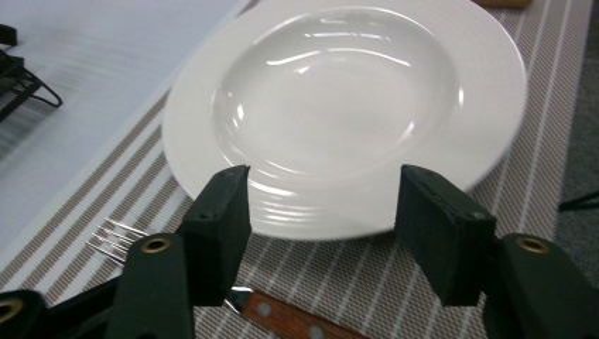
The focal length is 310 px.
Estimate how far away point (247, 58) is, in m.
0.232
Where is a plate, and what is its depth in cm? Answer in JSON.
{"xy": [335, 89], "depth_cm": 21.5}
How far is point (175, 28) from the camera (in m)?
0.328
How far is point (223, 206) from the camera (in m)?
0.077
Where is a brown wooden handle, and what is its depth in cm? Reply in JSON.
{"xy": [281, 317], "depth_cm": 15.1}
